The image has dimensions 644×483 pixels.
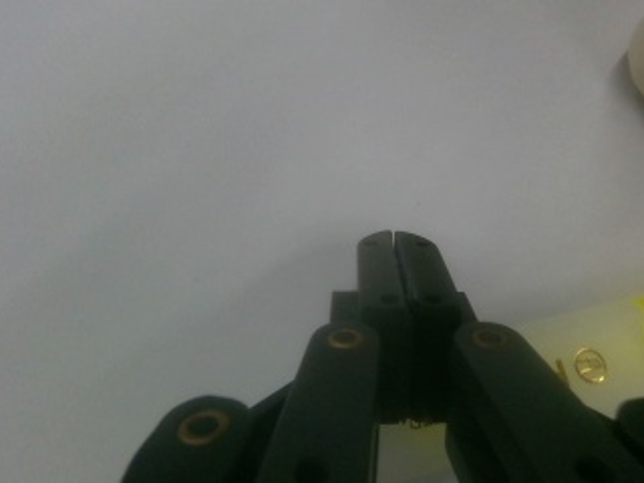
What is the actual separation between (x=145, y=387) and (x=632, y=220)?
0.446ft

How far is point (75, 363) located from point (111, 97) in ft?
0.241

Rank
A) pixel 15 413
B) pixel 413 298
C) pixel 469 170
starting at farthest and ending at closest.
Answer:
pixel 469 170, pixel 15 413, pixel 413 298

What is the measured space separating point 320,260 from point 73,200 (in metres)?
0.067

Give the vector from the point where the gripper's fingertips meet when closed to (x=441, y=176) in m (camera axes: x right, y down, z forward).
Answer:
(0.017, -0.026, 0.009)

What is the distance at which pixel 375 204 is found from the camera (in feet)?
0.390

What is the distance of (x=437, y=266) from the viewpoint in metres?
0.084

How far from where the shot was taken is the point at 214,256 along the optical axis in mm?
114

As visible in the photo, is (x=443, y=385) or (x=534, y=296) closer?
(x=443, y=385)

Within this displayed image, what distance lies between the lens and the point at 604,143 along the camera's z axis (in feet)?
0.413

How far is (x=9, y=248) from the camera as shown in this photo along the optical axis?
0.374 ft

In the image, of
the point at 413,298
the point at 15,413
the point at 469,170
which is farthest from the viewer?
the point at 469,170

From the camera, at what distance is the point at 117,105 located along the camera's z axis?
12.8cm

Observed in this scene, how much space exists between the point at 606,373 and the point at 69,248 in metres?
0.129

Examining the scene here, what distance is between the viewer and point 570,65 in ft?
0.444

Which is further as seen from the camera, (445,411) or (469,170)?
(469,170)

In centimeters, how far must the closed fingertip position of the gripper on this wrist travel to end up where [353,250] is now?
1.0

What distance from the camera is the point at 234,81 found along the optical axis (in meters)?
0.131

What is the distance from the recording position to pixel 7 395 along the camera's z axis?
0.337 feet

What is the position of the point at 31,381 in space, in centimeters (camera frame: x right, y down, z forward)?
(-6.6, 3.2, 10.4)

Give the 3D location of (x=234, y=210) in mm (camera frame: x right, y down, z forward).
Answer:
(-23, -8, 118)

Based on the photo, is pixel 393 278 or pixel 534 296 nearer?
pixel 393 278

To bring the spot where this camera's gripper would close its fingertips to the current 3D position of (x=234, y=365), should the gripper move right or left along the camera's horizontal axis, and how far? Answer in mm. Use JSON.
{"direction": "left", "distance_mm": 38}

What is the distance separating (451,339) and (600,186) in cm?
8.4

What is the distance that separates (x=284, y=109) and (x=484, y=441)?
100mm

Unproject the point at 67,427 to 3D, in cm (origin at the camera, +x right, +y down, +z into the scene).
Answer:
(-5.7, 4.1, 10.0)

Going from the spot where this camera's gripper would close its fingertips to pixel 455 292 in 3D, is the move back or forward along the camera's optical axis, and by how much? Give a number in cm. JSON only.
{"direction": "back", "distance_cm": 3.5}
